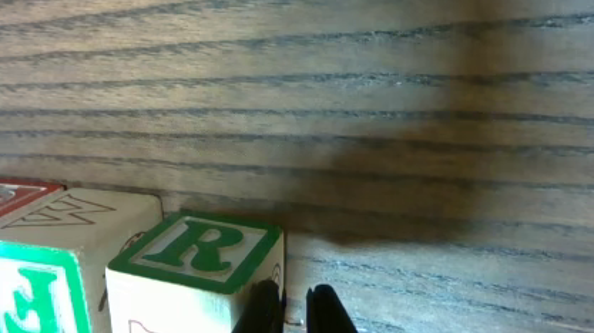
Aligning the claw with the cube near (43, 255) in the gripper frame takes 5.6 centimetres left and 0.8 centimetres up.
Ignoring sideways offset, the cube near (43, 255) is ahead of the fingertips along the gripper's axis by 0.5 centimetres.
